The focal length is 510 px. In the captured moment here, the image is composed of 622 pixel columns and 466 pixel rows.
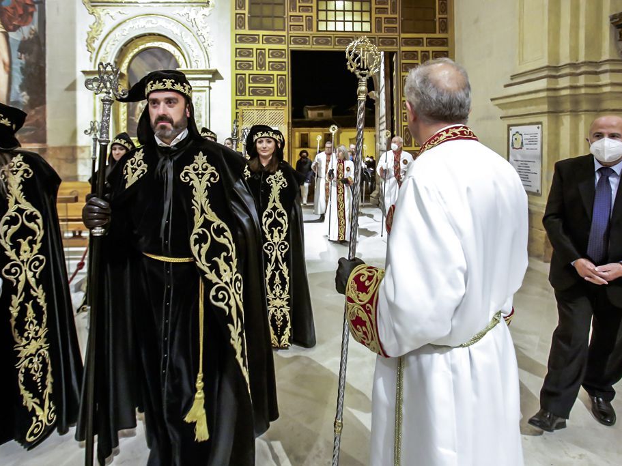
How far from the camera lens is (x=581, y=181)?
3153mm

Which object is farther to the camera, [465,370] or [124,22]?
[124,22]

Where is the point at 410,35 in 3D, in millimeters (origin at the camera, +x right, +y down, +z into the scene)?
(2665, -5281, 13664)

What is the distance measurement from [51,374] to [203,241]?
1461mm

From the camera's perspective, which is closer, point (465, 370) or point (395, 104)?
point (465, 370)

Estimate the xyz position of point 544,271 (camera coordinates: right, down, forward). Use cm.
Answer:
(331, 54, 728)

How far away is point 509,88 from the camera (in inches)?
330

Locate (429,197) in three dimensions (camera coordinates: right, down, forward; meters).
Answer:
(0.34, -0.10, 1.48)

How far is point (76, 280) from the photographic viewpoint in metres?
7.30

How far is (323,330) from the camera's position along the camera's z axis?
5059 millimetres

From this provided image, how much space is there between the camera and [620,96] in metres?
6.96

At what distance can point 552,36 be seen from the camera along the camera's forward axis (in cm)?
741

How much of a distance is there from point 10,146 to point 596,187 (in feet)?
11.4

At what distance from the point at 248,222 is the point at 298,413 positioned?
5.21 feet

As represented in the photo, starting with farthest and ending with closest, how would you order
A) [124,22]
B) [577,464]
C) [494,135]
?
[124,22]
[494,135]
[577,464]

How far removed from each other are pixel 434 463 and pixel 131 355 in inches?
62.4

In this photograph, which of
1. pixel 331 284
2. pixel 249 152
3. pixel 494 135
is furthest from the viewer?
pixel 494 135

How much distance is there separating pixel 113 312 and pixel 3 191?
3.25ft

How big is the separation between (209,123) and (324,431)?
35.2ft

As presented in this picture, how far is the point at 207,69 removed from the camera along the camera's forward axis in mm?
12532

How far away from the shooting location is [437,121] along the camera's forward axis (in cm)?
167

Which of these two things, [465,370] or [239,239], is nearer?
[465,370]

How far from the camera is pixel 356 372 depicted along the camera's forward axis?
406cm
